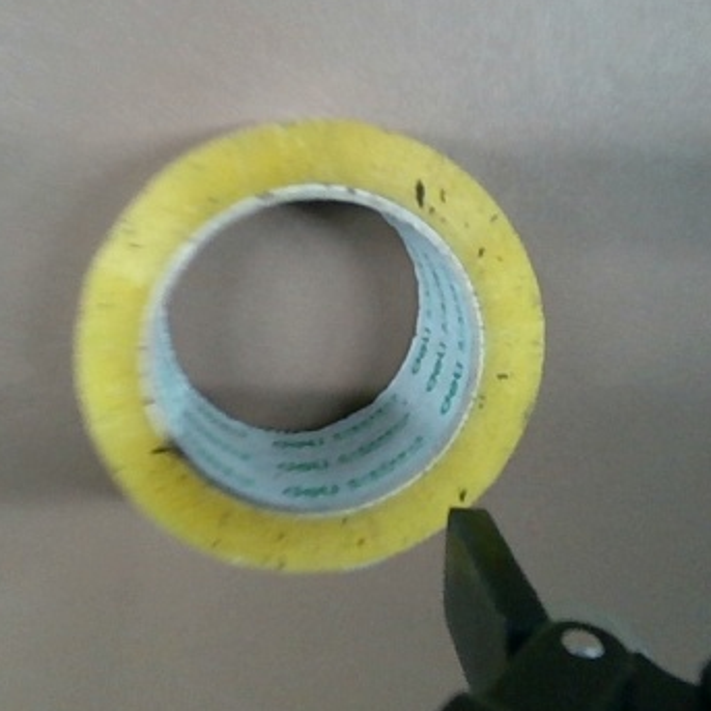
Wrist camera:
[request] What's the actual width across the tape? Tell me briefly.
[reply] About 10.8 centimetres, judging by the image.
